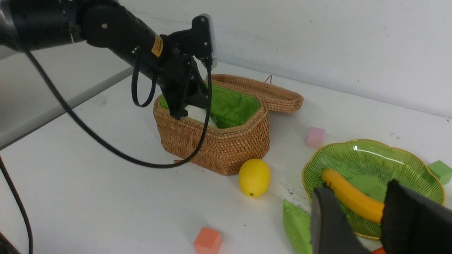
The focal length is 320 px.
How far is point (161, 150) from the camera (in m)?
0.818
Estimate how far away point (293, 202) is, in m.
0.646
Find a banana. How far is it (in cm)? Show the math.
Position in the image: (368, 207)
Endpoints: (345, 205), (356, 188)
Span in the image = sqrt((356 - 345)^2 + (205 - 188)^2) = 20 px
Physical span ≈ 3.7 cm
Depth = focal length * physical span / span in the image = 320 * 3.7 / 20 = 59.2 cm
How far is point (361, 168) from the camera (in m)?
0.689
